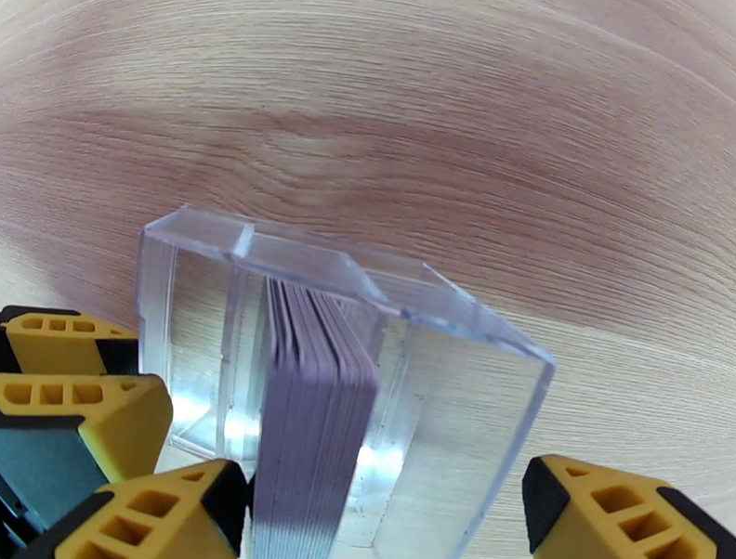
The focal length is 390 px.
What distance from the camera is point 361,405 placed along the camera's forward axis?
0.07 m

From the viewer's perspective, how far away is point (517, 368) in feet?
0.43

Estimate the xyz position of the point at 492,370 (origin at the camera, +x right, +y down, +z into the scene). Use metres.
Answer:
(0.044, 0.032, 0.131)

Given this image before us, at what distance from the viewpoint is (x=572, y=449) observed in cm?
13.4

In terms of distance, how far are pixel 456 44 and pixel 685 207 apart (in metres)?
0.11

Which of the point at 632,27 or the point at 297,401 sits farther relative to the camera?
the point at 632,27

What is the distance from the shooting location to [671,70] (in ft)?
0.33

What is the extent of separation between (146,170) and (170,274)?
0.142 ft

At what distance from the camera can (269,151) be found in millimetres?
126

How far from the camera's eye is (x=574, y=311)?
125 millimetres

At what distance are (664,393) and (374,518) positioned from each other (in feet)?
0.46

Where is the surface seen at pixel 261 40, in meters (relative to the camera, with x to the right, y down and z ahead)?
(-0.040, -0.088, 0.119)

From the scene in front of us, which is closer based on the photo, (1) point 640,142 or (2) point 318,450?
(2) point 318,450

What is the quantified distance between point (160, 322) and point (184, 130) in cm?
7.6

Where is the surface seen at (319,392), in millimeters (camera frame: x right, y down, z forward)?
(-8, 19, 64)

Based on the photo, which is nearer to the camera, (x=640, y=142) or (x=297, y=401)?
(x=297, y=401)

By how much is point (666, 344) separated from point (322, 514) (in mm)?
144

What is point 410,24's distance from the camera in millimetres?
113

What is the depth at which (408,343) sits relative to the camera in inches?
5.23

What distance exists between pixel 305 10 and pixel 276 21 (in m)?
0.01

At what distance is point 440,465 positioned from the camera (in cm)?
14.0
